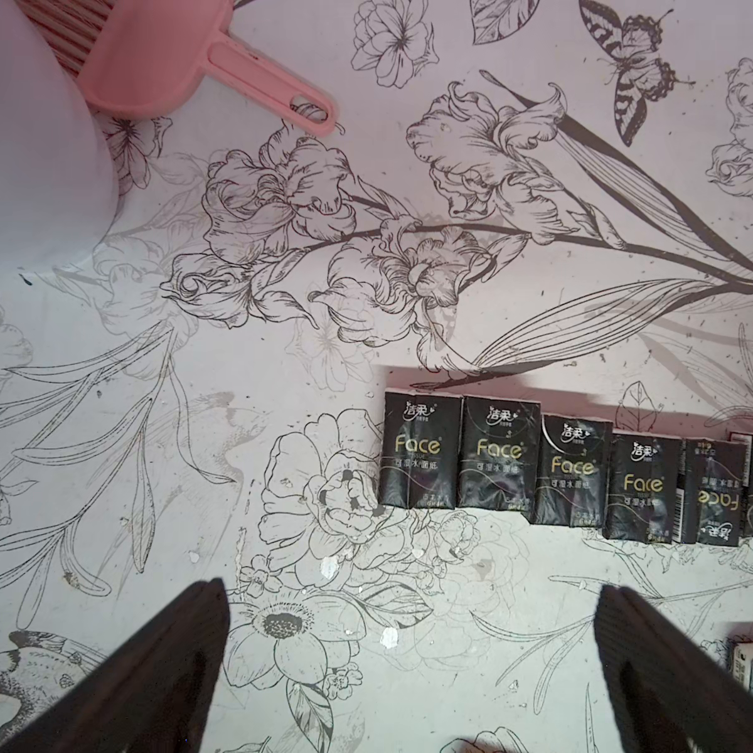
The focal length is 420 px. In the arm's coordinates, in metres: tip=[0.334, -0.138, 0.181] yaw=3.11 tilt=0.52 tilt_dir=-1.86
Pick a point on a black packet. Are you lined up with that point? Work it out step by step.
Black packet: pixel (419, 459)
Spot straight below the gripper: (380, 474)
Error right in the picture ≈ 0.022 m
Error up in the picture ≈ 0.008 m
Picture right, in the arm's axes = (cos(yaw), sin(yaw)) = (cos(3.11), sin(3.11)) = (-1.000, 0.032)
Picture up, in the arm's axes = (-sin(yaw), cos(yaw)) = (-0.032, -1.000)
Move = error right × picture right + error up × picture up = 0.022 × (-1.000, 0.032) + 0.008 × (-0.032, -1.000) = (-0.022, -0.007) m
New position = tip + move = (0.334, -0.138) + (-0.022, -0.007) = (0.312, -0.145) m
Length of the move = √((-0.022)² + (-0.007)²) = 0.023 m
Lined up (within 0.02 m)? 0.023 ≥ 0.02, so no
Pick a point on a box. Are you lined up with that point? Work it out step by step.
Box: pixel (574, 450)
Spot straight below the gripper: (380, 474)
Error right in the picture ≈ 0.115 m
Error up in the picture ≈ 0.011 m
Picture right, in the arm's axes = (cos(yaw), sin(yaw)) = (cos(3.11), sin(3.11)) = (-1.000, 0.032)
Picture up, in the arm's axes = (-sin(yaw), cos(yaw)) = (-0.032, -1.000)
Move = error right × picture right + error up × picture up = 0.115 × (-1.000, 0.032) + 0.011 × (-0.032, -1.000) = (-0.115, -0.007) m
New position = tip + move = (0.334, -0.138) + (-0.115, -0.007) = (0.219, -0.145) m
Length of the move = √((-0.115)² + (-0.007)²) = 0.115 m
Lined up (within 0.02 m)? 0.115 ≥ 0.02, so no
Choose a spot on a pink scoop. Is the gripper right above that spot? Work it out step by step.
Pink scoop: pixel (164, 42)
Spot straight below the gripper: (380, 474)
Error right in the picture ≈ -0.122 m
Error up in the picture ≈ 0.233 m
Picture right, in the arm's axes = (cos(yaw), sin(yaw)) = (cos(3.11), sin(3.11)) = (-1.000, 0.032)
Picture up, in the arm's axes = (-sin(yaw), cos(yaw)) = (-0.032, -1.000)
Move = error right × picture right + error up × picture up = -0.122 × (-1.000, 0.032) + 0.233 × (-0.032, -1.000) = (0.115, -0.237) m
New position = tip + move = (0.334, -0.138) + (0.115, -0.237) = (0.449, -0.375) m
Length of the move = √(0.115² + (-0.237)²) = 0.263 m
Lined up (within 0.02 m)? 0.263 ≥ 0.02, so no
